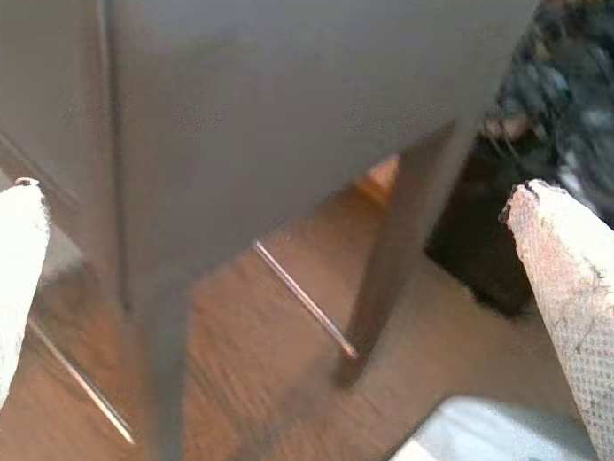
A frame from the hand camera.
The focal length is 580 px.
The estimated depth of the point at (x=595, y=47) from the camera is 0.856m.
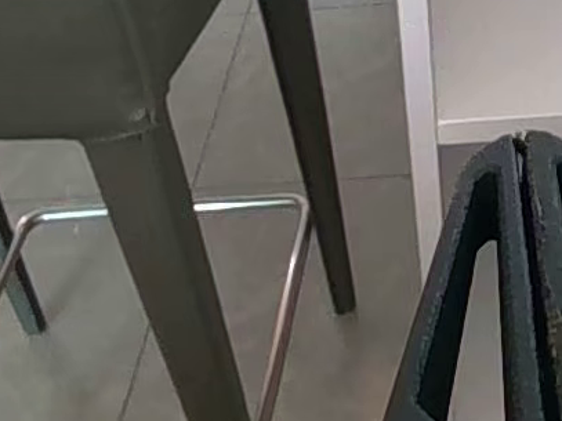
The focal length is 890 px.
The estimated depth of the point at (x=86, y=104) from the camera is 0.463m.
